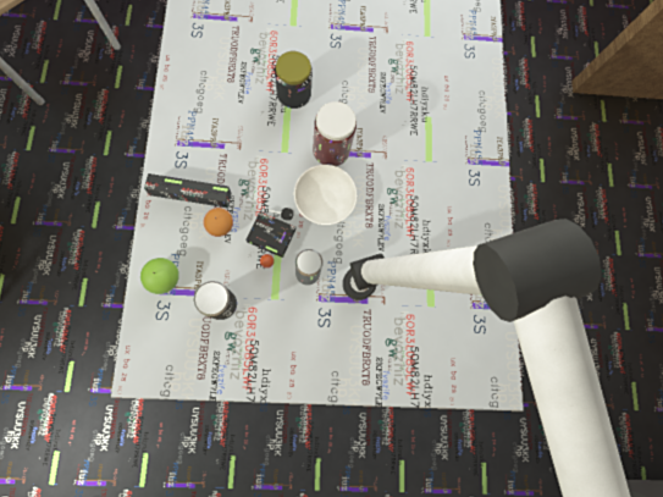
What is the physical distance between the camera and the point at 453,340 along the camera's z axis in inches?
39.89

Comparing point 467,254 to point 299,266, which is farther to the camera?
point 299,266

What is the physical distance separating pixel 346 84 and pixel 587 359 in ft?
3.115

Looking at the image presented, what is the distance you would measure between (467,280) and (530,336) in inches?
3.13

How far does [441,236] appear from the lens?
106.0cm

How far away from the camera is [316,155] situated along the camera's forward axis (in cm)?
104.8

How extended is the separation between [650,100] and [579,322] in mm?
2283

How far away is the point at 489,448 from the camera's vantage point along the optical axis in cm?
172.1

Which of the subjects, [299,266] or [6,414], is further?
[6,414]

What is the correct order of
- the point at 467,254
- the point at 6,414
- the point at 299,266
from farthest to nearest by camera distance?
the point at 6,414, the point at 299,266, the point at 467,254

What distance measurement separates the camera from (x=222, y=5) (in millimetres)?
1144

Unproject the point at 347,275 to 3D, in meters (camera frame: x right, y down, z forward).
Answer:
(0.033, 0.056, 0.991)

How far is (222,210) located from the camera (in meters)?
0.987

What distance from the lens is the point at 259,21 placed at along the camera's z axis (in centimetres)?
114.2

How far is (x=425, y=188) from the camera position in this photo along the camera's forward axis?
108.1 cm

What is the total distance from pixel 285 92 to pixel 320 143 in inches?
6.33

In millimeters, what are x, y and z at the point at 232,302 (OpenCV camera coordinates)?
(-194, 105, 923)

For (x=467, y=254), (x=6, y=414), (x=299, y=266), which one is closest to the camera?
(x=467, y=254)

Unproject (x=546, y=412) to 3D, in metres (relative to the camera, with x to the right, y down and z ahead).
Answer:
(0.144, 0.109, 0.319)

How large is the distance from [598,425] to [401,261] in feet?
1.002

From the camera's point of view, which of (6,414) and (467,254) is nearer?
(467,254)

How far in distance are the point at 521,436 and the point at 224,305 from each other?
1.371 m

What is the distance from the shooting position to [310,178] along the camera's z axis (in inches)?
41.04
